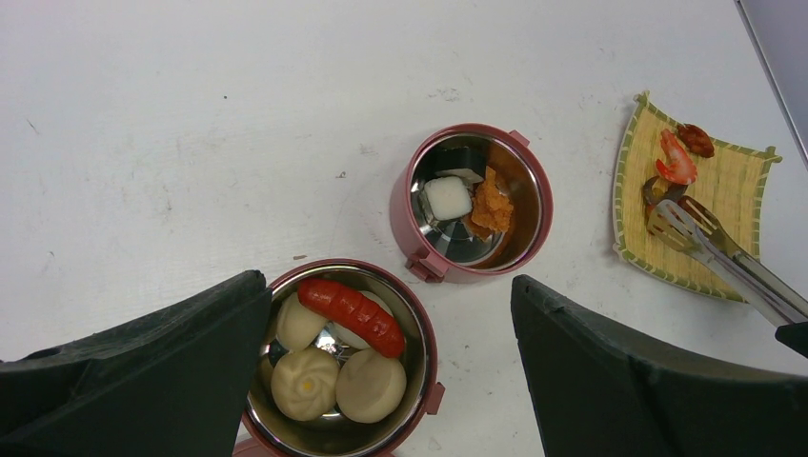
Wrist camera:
Not the length, the width: how wide is the white chunk @ [444, 189]? (in cm) Digits only.
Answer:
4
What's the distance from my viewpoint to the shrimp @ [680, 171]? (in cm) Digits only.
Answer:
49
Tell me the distance from the viewpoint to the white chunk @ [444, 189]. (in cm) Digits only.
Answer:
40
